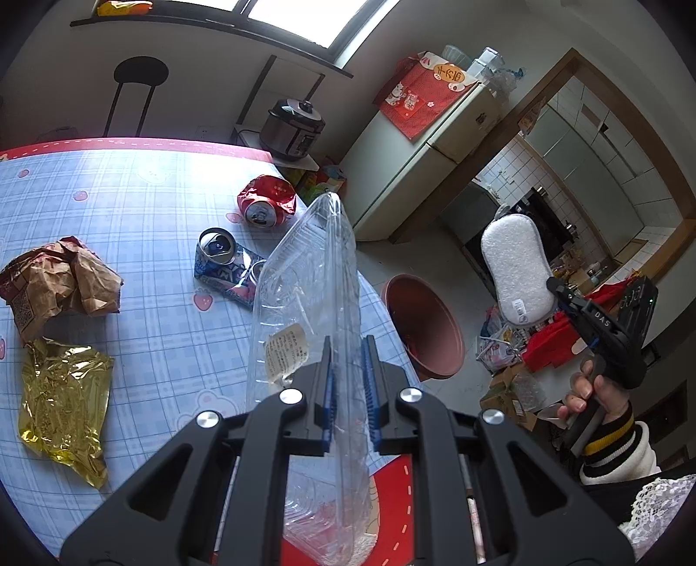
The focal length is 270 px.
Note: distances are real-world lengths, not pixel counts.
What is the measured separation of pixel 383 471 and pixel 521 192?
3.807 metres

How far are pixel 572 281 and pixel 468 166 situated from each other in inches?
79.19

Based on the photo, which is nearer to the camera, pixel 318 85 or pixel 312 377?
pixel 312 377

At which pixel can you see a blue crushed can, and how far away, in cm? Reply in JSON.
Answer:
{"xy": [226, 265], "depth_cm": 31.6}

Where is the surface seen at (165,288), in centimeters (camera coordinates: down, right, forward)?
(1.0, -21.5, 26.1)

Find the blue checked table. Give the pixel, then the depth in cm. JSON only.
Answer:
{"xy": [152, 209], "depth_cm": 30.4}

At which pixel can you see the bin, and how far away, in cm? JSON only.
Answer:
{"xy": [424, 326], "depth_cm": 69.4}

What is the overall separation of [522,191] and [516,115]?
78.95 inches

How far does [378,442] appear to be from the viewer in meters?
0.064

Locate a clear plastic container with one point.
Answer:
[313,278]

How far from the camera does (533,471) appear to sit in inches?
1.69

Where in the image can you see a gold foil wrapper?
(65, 401)

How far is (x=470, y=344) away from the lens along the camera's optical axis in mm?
2031

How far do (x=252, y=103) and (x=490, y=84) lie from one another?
1.362 meters

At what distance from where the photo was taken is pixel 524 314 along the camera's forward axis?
11.53 inches

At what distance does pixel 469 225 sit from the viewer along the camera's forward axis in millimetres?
3079

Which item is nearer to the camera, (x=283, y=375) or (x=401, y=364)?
(x=283, y=375)

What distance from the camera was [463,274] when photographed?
2.802m

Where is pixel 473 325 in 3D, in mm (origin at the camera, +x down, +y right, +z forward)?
(422, 1144, 2245)

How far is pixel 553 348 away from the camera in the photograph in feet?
4.666

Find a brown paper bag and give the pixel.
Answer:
[57,278]

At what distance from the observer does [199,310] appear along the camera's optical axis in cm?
27.5

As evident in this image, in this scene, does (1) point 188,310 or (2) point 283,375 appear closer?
(2) point 283,375
